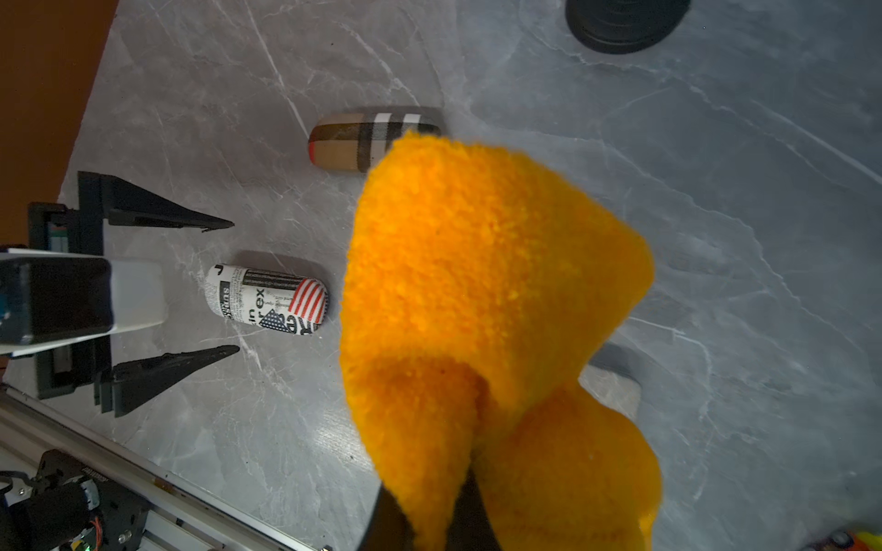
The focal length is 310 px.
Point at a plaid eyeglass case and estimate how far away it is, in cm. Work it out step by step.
Pixel: (364, 140)
Edges: (308, 150), (442, 126)
Size in the image = sqrt((442 - 308)^2 + (150 - 126)^2) = 136 px
True size ≈ 15.9 cm
Depth = focal length * true size / size in the image = 310 * 15.9 / 136 = 36.2 cm
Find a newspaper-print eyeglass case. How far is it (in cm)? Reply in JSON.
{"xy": [268, 300], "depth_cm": 34.3}
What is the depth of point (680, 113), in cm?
29.7
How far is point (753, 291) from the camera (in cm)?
26.5
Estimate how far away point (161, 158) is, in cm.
46.6
